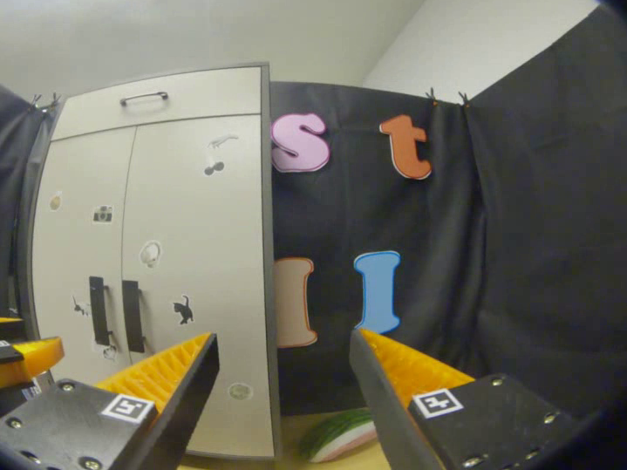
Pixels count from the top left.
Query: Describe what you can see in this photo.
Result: A pale cabinet with dark edges and small stickers on its doors stands on the left, next to a dark backdrop with large colourful letters on it. Black and orange gripper fingers reach in from the bottom of the view. Part of a green, white and pink object shows near the bottom, between the fingers.
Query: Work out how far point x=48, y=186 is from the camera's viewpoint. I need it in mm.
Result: Around 370 mm
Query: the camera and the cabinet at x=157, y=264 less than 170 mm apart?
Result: Nope
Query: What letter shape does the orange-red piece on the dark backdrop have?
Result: It is shaped like a lowercase letter t.
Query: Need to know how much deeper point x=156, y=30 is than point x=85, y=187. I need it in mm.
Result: Around 847 mm
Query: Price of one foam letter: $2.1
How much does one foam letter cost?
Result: $2.1
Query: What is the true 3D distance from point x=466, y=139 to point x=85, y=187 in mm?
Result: Around 1273 mm
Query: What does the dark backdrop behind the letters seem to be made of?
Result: Black fabric
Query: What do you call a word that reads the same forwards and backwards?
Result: A palindrome
